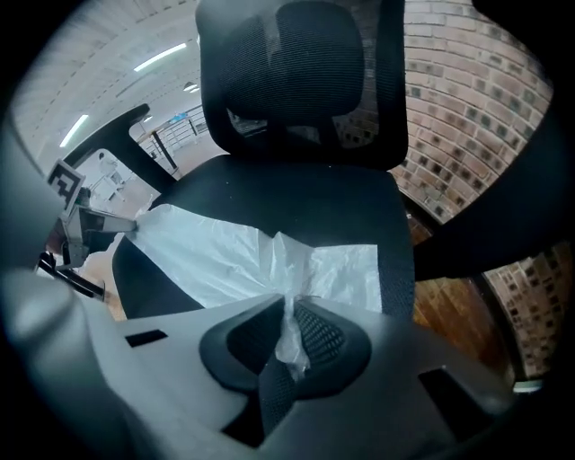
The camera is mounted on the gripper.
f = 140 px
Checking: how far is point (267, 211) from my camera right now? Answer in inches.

7.1 in

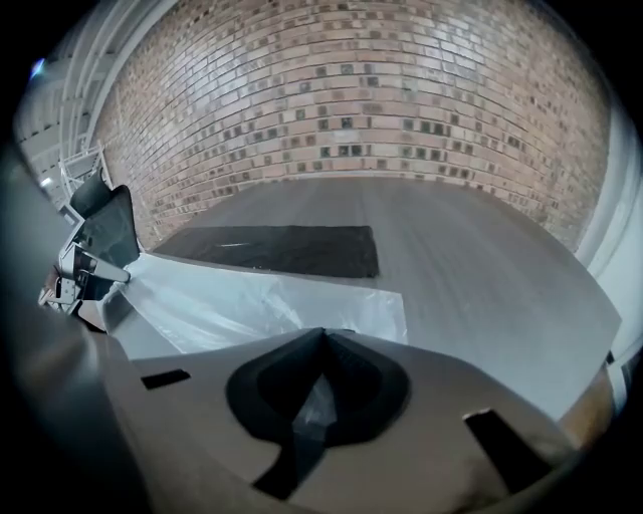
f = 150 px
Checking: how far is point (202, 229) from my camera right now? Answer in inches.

11.7 in

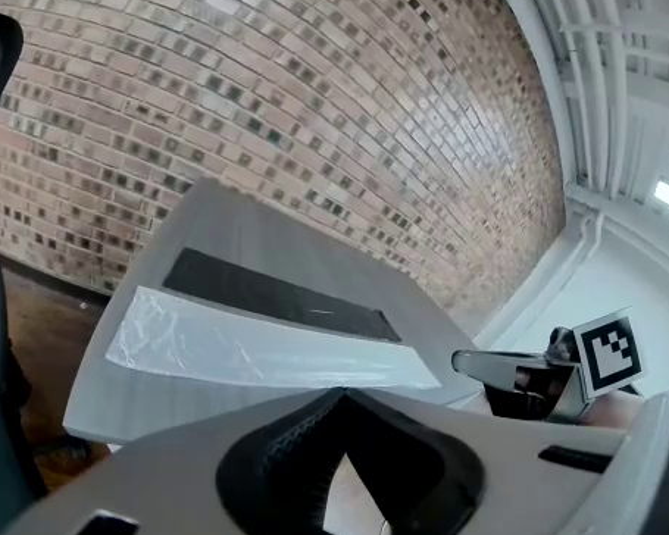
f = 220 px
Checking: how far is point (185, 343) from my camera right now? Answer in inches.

7.5 in

